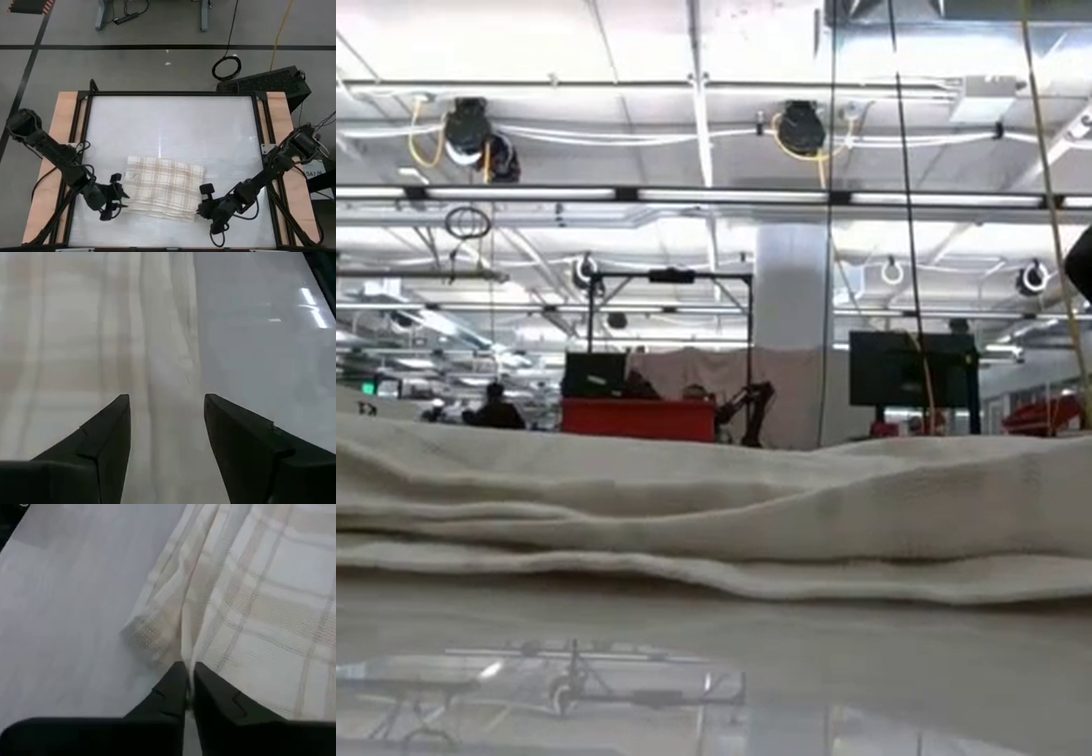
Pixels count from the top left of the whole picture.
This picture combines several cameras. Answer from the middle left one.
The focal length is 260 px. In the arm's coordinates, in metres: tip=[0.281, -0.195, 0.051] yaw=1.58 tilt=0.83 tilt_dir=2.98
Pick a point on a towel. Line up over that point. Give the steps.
Towel: pixel (30, 338)
Going straight down, the gripper lands at: (143, 436)
Gap right in the image: about -0.078 m
Gap up in the image: about 0.062 m
Image right, in the arm's axes = (cos(yaw), sin(yaw)) = (cos(1.58), sin(1.58)) = (-0.009, 1.000)
Image up, in the arm's axes = (-sin(yaw), cos(yaw)) = (-1.000, -0.009)
Move = gap right * image right + gap up * image up = -0.078 * (-0.009, 1.000) + 0.062 * (-1.000, -0.009) = (-0.061, -0.079) m
New position = tip + move = (0.281, -0.195) + (-0.061, -0.079) = (0.220, -0.274) m
Distance to move = sqrt((-0.061)^2 + (-0.079)^2) = 0.100 m
Lined up before moving (within 0.02 m)? 0.100 >= 0.02, so no
